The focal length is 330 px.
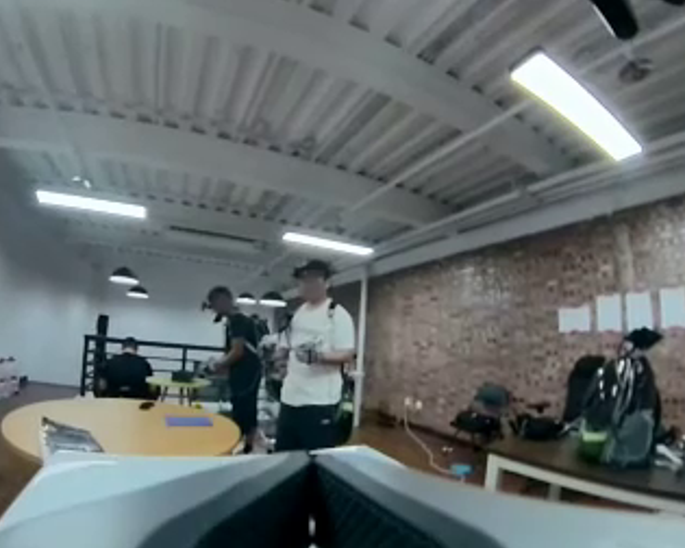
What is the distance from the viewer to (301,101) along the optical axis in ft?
7.406

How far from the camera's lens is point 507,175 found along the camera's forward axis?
312.9cm

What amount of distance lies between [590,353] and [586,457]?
1.832 m

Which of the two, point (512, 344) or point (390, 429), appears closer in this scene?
point (512, 344)

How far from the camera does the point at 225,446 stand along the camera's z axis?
1.001 meters

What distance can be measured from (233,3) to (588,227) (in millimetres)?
3083

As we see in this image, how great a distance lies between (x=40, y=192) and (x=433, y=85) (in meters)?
3.425

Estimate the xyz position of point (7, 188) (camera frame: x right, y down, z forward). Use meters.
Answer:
(-3.752, -1.072, 2.547)

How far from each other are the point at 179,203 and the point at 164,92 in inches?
83.26

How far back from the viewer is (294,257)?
5.159 metres

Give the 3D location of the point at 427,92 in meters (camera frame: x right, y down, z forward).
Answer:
(0.513, -1.062, 1.799)

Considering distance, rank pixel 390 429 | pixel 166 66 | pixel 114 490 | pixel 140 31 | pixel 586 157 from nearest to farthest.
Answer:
pixel 114 490, pixel 140 31, pixel 166 66, pixel 586 157, pixel 390 429

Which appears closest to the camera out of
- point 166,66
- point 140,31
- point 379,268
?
point 140,31

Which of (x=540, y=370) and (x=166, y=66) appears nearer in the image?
(x=166, y=66)

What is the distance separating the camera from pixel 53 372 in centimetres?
371.3

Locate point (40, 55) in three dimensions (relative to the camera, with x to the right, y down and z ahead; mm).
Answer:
(-1962, -1546, 1422)

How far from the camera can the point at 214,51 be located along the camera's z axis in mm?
1746

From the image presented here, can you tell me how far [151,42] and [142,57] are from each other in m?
0.163

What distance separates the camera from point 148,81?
1.910 metres

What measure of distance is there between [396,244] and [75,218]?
4618 millimetres

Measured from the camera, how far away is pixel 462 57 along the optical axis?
1.817m

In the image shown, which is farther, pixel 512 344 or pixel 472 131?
pixel 512 344

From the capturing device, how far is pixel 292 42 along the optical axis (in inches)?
56.63
